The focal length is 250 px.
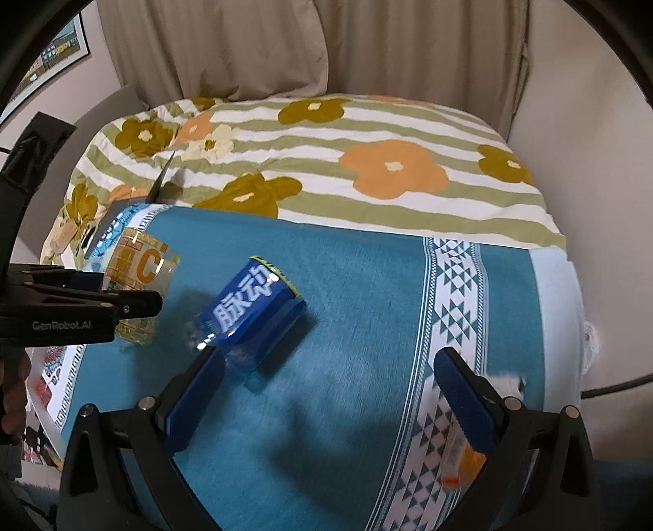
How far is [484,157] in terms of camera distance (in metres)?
0.621

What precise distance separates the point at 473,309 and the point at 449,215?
361 mm

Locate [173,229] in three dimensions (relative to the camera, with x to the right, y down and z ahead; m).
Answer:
(-0.216, -0.068, 0.301)

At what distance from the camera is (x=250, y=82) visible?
3.230ft

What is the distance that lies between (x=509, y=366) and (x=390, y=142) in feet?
2.271

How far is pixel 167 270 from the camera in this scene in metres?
0.167

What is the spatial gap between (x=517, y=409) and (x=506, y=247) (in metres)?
0.261

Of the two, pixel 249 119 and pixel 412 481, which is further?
pixel 249 119

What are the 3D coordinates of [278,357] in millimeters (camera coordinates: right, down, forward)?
(-41, 68, 205)

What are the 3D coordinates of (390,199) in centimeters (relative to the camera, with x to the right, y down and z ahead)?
(14.8, -18.3, 54.8)

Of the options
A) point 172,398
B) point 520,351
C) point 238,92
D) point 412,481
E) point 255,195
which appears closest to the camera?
point 172,398

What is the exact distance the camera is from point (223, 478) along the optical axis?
5.86 inches

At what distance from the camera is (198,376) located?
8.2 cm

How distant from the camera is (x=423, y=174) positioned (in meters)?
0.584

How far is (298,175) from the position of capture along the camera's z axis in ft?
2.037

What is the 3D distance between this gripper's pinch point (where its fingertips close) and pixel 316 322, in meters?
0.091

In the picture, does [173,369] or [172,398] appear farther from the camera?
[173,369]

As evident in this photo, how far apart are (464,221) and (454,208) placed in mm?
46

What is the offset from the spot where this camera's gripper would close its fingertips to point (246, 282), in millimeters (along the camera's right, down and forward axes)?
(-59, -33, 44)

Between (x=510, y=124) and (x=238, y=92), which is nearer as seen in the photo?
(x=510, y=124)

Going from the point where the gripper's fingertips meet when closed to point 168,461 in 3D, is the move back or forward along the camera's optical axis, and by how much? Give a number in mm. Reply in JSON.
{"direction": "back", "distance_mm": 88}

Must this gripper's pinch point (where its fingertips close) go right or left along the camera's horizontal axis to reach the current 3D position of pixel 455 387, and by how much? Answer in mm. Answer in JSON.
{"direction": "right", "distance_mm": 52}

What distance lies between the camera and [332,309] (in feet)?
0.735

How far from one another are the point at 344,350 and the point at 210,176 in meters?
0.719

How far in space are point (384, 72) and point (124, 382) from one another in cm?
137.2

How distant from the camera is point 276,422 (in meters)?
0.176

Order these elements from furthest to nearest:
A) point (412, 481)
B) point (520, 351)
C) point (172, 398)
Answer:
point (520, 351) → point (412, 481) → point (172, 398)
